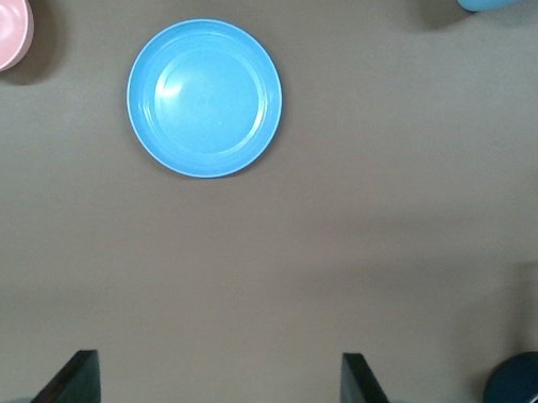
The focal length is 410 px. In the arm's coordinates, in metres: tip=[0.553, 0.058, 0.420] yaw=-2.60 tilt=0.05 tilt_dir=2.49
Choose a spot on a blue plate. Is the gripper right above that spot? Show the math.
Blue plate: pixel (204, 89)
Spot straight below the gripper: (235, 208)
Offset right in the picture ≈ -0.039 m
Offset up in the picture ≈ 0.161 m
Picture right, in the arm's axes = (cos(yaw), sin(yaw)) = (cos(-2.60), sin(-2.60)) = (-0.857, -0.516)
Picture up, in the arm's axes = (-sin(yaw), cos(yaw)) = (0.516, -0.857)
Move = offset right * picture right + offset up * picture up = -0.039 * (-0.857, -0.516) + 0.161 * (0.516, -0.857) = (0.116, -0.118) m
Goal = tip + move = (0.553, 0.058) + (0.116, -0.118) = (0.669, -0.060) m
Distance to move = sqrt(0.116^2 + (-0.118)^2) = 0.165 m
Lined up (within 0.02 m)? 0.165 >= 0.02, so no
